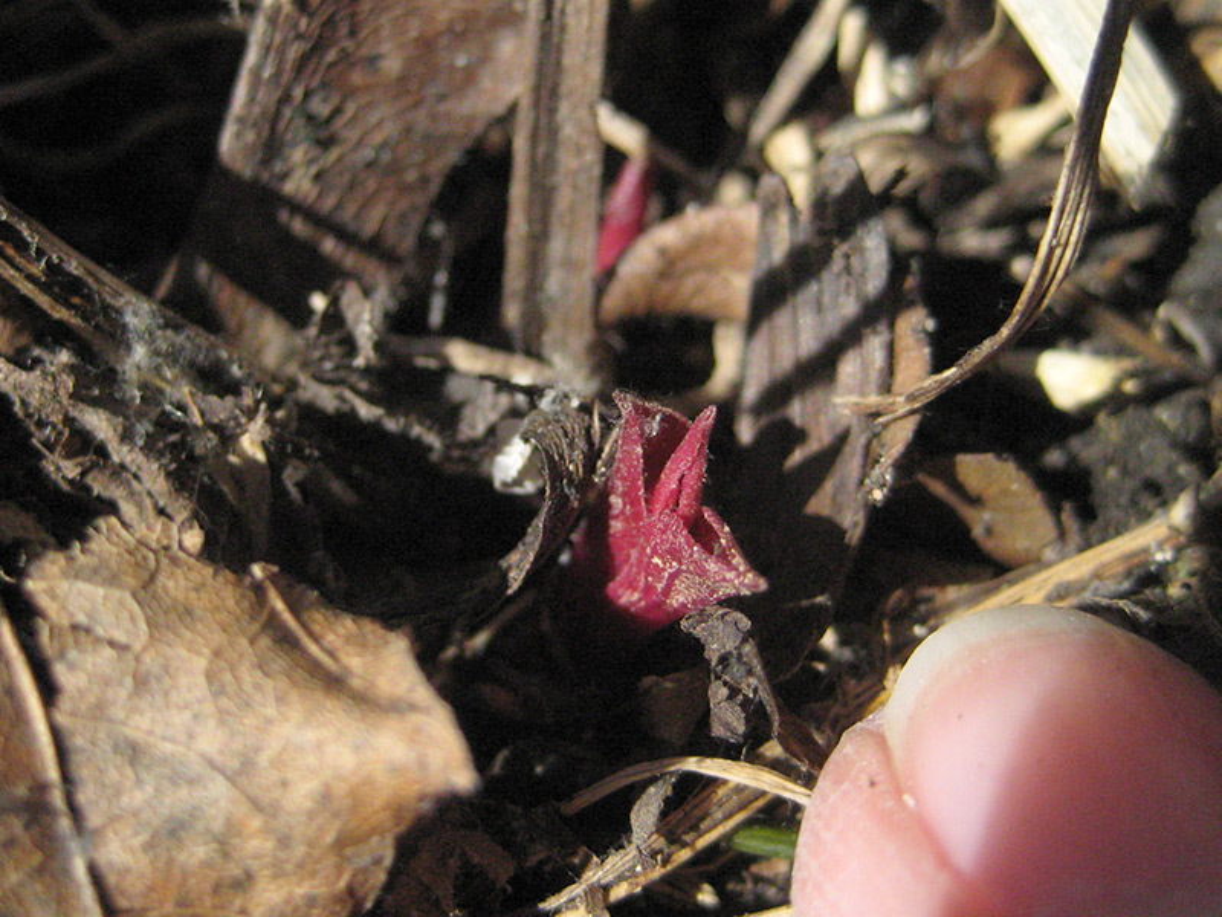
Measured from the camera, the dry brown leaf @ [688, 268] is 7 centimeters away.
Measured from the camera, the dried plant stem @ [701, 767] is 6 centimeters away.
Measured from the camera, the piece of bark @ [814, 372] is 7 centimeters away.
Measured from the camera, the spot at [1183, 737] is 5 centimeters away.
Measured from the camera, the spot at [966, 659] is 5 centimeters away.
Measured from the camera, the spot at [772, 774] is 6 centimeters away.
